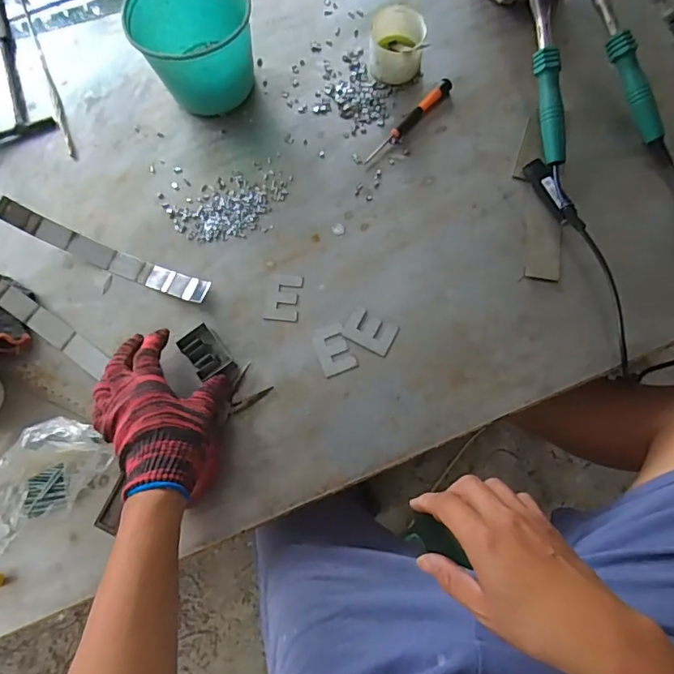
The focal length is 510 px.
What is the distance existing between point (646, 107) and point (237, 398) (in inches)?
22.25

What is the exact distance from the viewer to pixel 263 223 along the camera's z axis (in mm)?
591

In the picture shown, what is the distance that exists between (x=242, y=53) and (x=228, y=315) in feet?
0.959

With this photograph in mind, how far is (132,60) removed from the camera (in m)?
0.650

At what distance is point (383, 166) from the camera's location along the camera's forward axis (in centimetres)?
60.4

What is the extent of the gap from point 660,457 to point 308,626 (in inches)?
16.34

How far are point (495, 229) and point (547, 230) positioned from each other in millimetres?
56

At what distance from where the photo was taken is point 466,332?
1.812 ft

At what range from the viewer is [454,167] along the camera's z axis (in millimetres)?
601

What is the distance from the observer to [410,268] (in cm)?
57.3

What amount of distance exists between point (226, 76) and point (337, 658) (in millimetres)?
593

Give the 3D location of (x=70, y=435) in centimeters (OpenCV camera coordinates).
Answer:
(-26.5, 9.7, 50.0)

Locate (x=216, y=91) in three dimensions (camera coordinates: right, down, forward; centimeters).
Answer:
(-13.4, -27.4, 56.8)

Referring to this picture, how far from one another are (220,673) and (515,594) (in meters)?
1.096

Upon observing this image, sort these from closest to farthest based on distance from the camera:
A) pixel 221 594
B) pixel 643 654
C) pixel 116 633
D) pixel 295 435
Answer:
pixel 643 654 < pixel 116 633 < pixel 295 435 < pixel 221 594

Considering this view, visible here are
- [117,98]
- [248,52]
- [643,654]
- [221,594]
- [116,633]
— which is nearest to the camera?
[643,654]

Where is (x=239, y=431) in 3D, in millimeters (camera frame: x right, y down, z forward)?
(-102, 100, 529)

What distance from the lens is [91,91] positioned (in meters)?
0.647

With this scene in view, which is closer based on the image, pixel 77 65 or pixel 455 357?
pixel 455 357

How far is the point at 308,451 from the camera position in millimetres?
524

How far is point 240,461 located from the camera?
0.524 metres

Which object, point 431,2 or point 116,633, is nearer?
point 116,633
